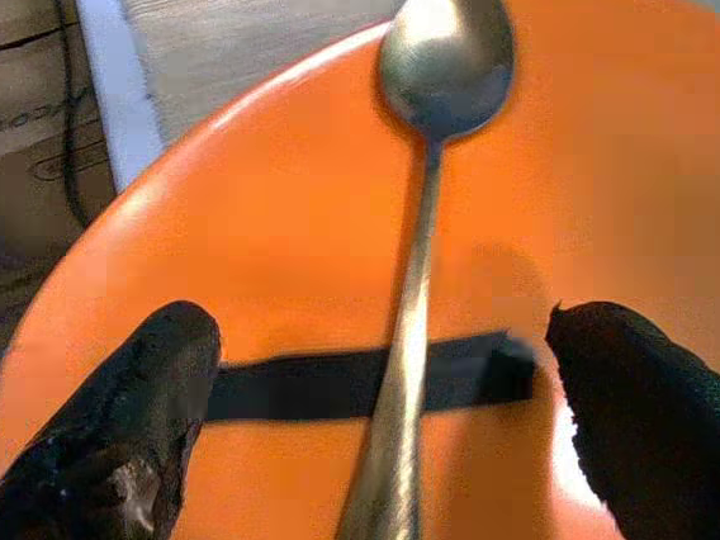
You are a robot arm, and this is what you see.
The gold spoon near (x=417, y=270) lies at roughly 12.1 cm from the camera.
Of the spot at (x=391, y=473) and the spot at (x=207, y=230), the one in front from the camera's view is the spot at (x=391, y=473).
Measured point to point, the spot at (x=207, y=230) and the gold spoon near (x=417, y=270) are 5.4 cm apart.
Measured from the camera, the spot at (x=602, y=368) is 8.5 cm away.
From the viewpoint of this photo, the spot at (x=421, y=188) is 13.6 cm away.
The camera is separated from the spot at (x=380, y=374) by 11.4 cm.
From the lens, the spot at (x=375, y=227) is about 13.2 cm away.
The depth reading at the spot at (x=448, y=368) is 11.4 cm.
